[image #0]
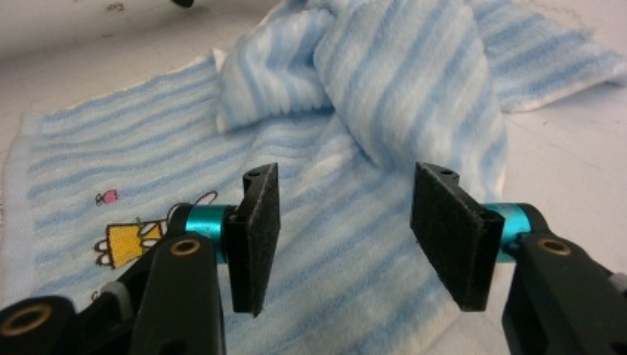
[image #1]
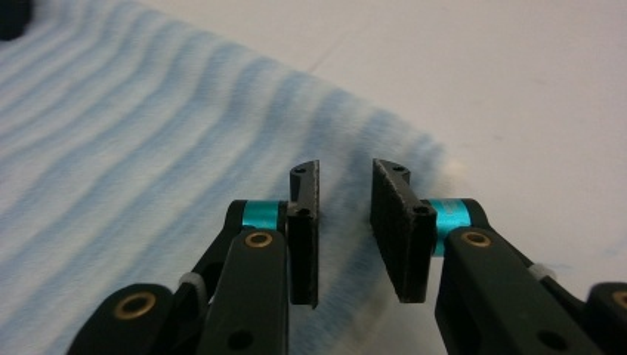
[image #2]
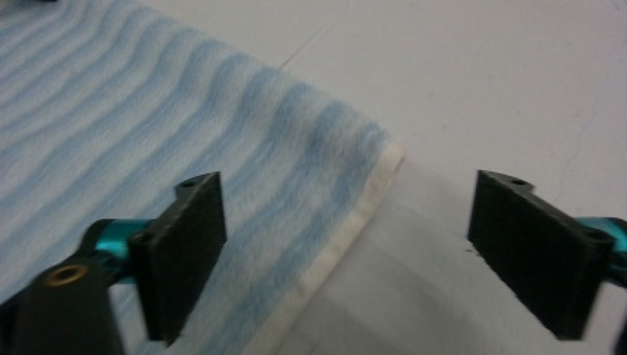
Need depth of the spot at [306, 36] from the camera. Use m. 0.176 m.
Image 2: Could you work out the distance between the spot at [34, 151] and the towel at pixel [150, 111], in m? 0.056 m.
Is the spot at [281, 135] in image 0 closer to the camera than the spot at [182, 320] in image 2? Nope.
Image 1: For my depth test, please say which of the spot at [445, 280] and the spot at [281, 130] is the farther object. The spot at [281, 130].
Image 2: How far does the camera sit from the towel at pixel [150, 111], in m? 0.160 m.
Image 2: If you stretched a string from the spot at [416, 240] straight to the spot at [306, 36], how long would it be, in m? 0.123 m.
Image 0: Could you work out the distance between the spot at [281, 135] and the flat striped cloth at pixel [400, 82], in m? 0.072 m.
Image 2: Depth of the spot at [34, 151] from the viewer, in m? 0.152 m.
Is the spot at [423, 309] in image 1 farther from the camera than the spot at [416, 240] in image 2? Nope.
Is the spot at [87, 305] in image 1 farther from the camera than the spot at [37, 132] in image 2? Nope.
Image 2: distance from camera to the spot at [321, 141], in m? 0.140 m.
